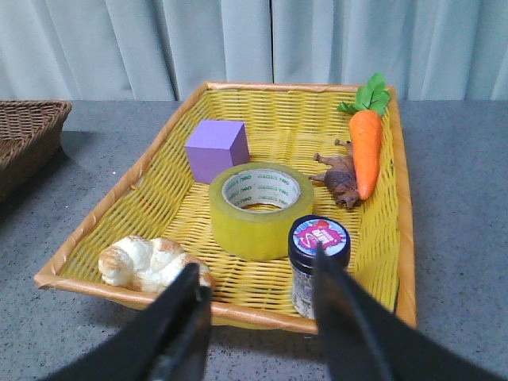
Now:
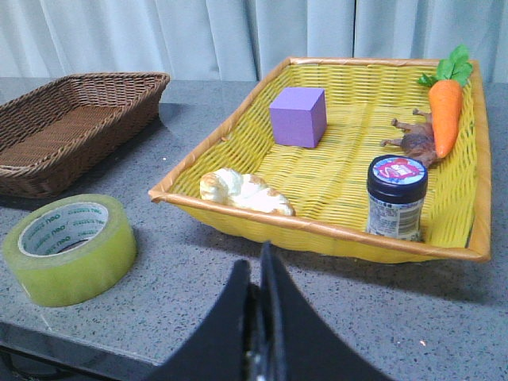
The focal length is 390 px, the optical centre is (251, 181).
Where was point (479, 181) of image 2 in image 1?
[402, 237]
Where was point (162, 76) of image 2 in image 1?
[62, 105]
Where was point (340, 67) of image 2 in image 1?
[261, 93]
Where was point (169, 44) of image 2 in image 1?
[72, 62]
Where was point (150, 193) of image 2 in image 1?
[37, 277]
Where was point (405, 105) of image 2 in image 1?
[327, 131]
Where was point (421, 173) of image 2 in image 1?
[343, 240]
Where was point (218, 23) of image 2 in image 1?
[127, 39]
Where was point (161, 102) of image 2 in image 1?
[65, 131]
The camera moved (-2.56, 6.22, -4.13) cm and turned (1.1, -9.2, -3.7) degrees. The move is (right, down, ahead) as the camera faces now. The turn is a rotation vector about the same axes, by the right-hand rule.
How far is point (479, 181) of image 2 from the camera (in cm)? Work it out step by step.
In image 1: (402, 237)
Lens distortion: small
Corrected for the turn = (402, 237) rotated by (-1.1, 9.2, 3.7) degrees = (475, 262)
Parallax in y = 262 - 181 = 81 px
Pixels from centre = 262 - 181 = 81 px
Depth = (focal length × move down - pixels from centre × move ahead) / parallax = (390 × 6.22 - 81 × (-4.13)) / 81 = (2425.8 - (-334.53)) / 81 = 2760.33 / 81 = 34.1 cm
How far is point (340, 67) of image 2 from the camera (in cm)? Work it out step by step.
In image 1: (261, 93)
Lens distortion: small
Corrected for the turn = (261, 93) rotated by (-1.1, 9.2, 3.7) degrees = (330, 102)
Parallax in y = 102 - 67 = 35 px
Pixels from centre = 102 - 181 = -79 px
Depth = (focal length × move down - pixels from centre × move ahead) / parallax = (390 × 6.22 - (-79) × (-4.13)) / 35 = (2425.8 - 326.27) / 35 = 2099.53 / 35 = 60.0 cm
